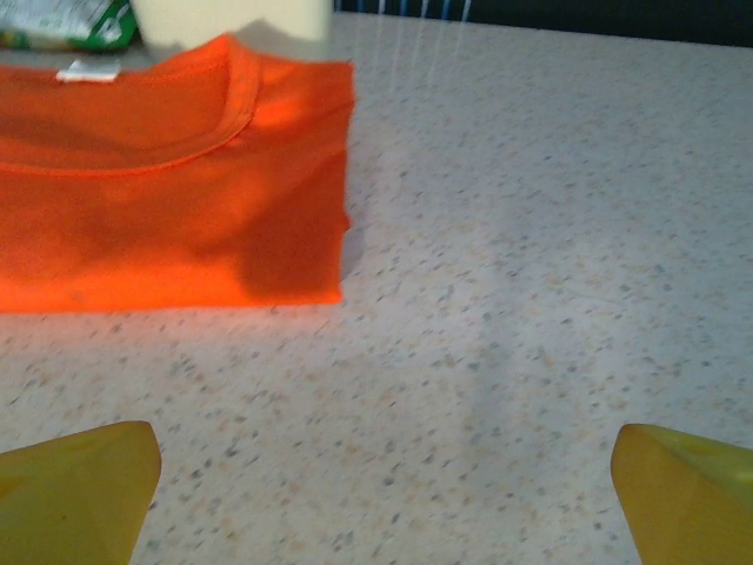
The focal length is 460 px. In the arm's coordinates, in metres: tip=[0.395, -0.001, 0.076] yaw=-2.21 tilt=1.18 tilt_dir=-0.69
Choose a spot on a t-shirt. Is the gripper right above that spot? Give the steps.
T-shirt: pixel (166, 190)
Where the gripper would land: (358, 524)
Gap right in the picture ≈ -0.090 m
Gap up in the picture ≈ 0.123 m
Picture right, in the arm's axes = (cos(yaw), sin(yaw)) = (cos(-2.21), sin(-2.21)) = (-0.597, -0.803)
Picture up, in the arm's axes = (-sin(yaw), cos(yaw)) = (0.803, -0.597)
Move = gap right × picture right + gap up × picture up = -0.090 × (-0.597, -0.803) + 0.123 × (0.803, -0.597) = (0.152, -0.001) m
Goal = tip + move = (0.395, -0.001) + (0.152, -0.001) = (0.547, -0.002) m
Distance to move = √(0.152² + (-0.001)²) = 0.152 m
Lined up (within 0.02 m)? 0.152 ≥ 0.02, so no
